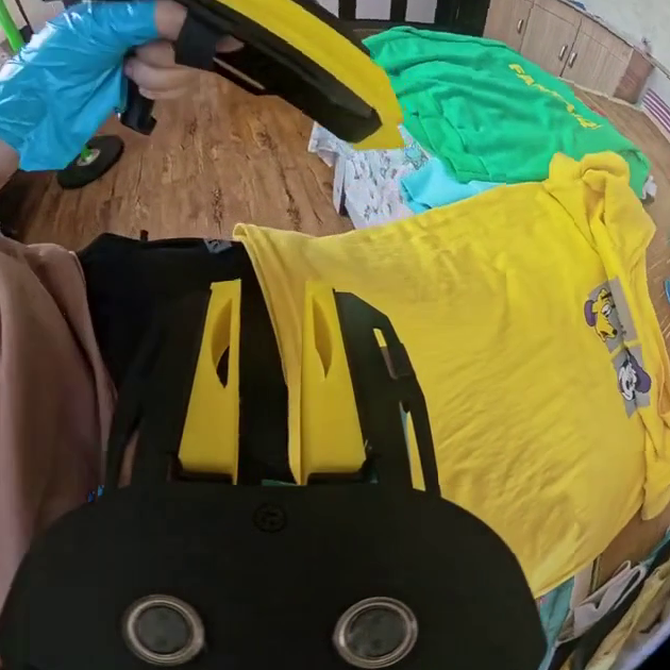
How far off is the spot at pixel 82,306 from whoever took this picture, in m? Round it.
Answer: Estimated at 0.19 meters.
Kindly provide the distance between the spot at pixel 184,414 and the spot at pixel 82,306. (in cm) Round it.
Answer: Estimated: 21 centimeters.
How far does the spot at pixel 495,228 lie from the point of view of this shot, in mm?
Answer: Maybe 392 millimeters.
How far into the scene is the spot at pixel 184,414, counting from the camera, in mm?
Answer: Roughly 66 millimeters.
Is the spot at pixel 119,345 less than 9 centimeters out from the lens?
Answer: no
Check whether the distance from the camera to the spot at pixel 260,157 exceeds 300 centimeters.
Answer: no
